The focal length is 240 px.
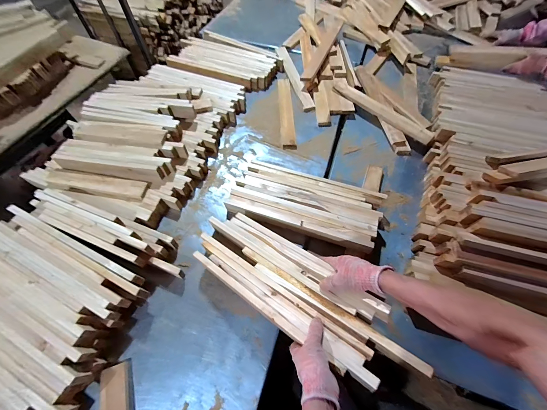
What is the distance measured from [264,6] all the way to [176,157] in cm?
143.3

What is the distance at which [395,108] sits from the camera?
1.107 m

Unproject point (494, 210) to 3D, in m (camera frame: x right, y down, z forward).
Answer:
(0.657, 0.018, 0.718)

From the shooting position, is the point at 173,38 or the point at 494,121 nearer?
the point at 494,121

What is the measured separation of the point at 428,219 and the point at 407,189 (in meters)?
0.160

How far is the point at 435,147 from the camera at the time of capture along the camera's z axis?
38.35 inches

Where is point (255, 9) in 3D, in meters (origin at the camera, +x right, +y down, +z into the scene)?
(-0.119, -1.324, 1.637)

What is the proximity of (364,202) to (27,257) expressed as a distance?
1.009 meters

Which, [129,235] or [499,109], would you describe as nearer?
[129,235]

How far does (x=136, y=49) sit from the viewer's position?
192.2 cm

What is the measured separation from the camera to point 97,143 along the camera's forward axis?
0.874 meters

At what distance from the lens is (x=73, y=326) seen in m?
0.575

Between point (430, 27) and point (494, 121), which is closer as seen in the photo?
point (494, 121)

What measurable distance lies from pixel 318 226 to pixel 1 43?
5.257 ft

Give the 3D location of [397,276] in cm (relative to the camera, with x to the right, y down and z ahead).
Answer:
(24.8, 14.4, 48.4)

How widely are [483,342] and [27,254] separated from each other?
3.403 feet

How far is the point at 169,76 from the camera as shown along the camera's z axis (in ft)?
3.710

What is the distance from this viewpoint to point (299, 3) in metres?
1.573

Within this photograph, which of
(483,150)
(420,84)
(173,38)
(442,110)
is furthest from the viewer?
(173,38)

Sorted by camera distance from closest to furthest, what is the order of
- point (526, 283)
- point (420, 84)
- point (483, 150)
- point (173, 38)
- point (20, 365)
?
1. point (20, 365)
2. point (526, 283)
3. point (483, 150)
4. point (420, 84)
5. point (173, 38)

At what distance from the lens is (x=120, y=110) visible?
0.942 meters

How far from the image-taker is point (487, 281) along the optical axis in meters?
0.695

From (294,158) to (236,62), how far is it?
0.638 m
